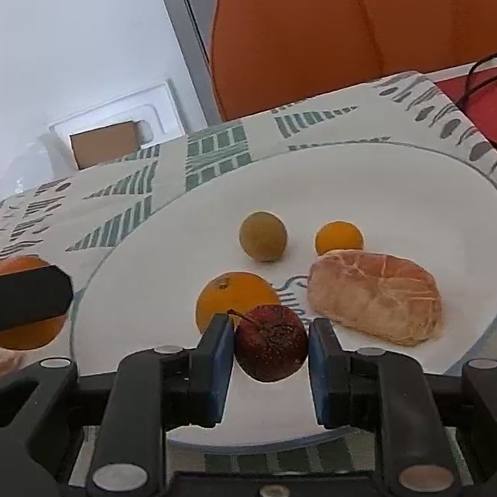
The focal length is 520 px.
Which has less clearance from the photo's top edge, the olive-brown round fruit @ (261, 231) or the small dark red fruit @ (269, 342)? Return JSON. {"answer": "the olive-brown round fruit"}
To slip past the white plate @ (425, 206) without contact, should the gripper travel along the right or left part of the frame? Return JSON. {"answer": "left"}
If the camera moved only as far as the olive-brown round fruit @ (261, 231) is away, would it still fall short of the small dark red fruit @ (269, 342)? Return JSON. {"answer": "no"}
